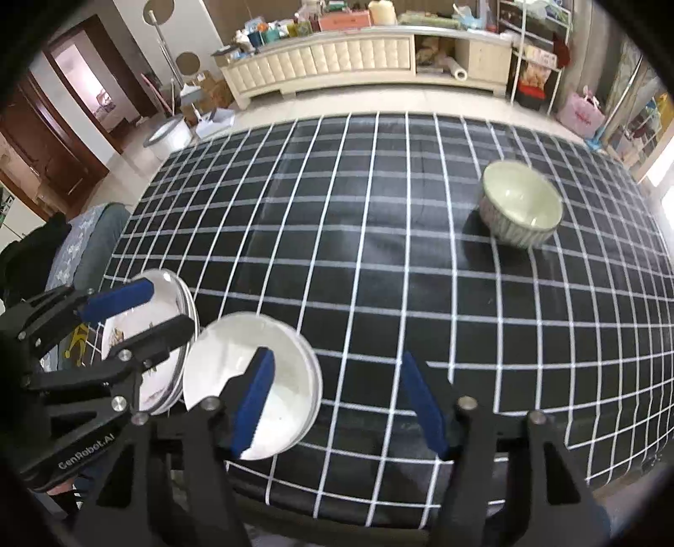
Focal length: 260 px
> What's the spatial distance between the spot at pixel (132, 200) and the spot at pixel (509, 221) (m)? No need to be exact.
In the real scene, the spot at pixel (132, 200) and the spot at pixel (509, 221) are separated by 1.94 m, point to point.
> Let me know the depth of the spot at pixel (286, 233). [m] No need to be exact.
Relative to the camera, the spot at pixel (286, 233) sits at a depth of 0.30 m.
> Range to the spot at pixel (509, 221) (m)? No need to be exact.
The distance from the camera to the spot at pixel (509, 221) is 0.20 m.
> Report the point-to-point distance between the spot at pixel (286, 233) and the spot at pixel (465, 417). [m] No need to be exact.
The estimated distance from the spot at pixel (465, 417) to the spot at pixel (286, 233) is 0.28 m.
> From where this photo was taken, how far away is the spot at pixel (488, 171) (m)? No need to be exact.
The distance from the camera to the spot at pixel (488, 171) is 0.23 m.
> What's the distance from my viewpoint to the spot at pixel (465, 417) (m)? No need to be exact.
The distance between the camera and the spot at pixel (465, 417) comes out to 0.07 m.
> What distance separates the spot at pixel (488, 171) from the spot at pixel (275, 239) (m)? No need to be exact.
A straight line from the spot at pixel (488, 171) to the spot at pixel (275, 239) would be 0.26 m long.
> Which one is more distant from the lens: the spot at pixel (132, 200) or the spot at pixel (275, 239)?
Of the spot at pixel (132, 200) and the spot at pixel (275, 239), the more remote from the camera is the spot at pixel (132, 200).
